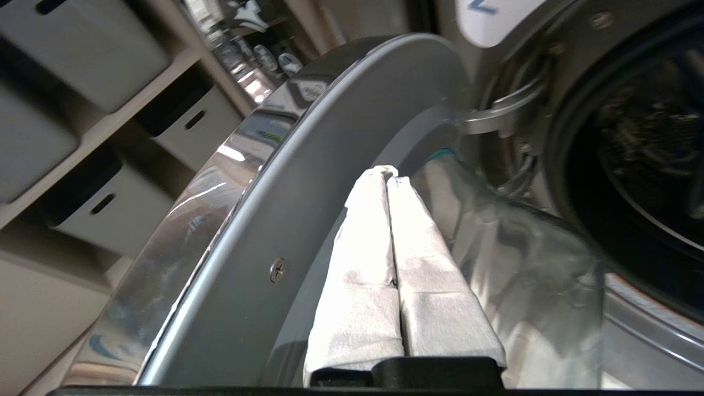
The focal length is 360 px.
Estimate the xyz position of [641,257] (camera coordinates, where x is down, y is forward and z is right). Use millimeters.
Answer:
(73, 453, 375)

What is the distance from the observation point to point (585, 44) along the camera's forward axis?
0.22 metres

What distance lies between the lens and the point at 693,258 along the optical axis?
17.38 inches

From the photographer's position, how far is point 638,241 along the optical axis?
458 mm

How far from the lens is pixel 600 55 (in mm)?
222

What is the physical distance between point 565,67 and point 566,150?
9.2 centimetres

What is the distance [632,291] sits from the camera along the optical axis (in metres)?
0.48

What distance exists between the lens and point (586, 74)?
0.782ft

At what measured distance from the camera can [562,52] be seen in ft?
0.77

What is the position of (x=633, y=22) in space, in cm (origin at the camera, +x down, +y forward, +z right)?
(-9.9, 19.6, 15.8)

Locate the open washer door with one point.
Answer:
(286,220)

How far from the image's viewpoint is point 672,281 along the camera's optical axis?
43.5 cm
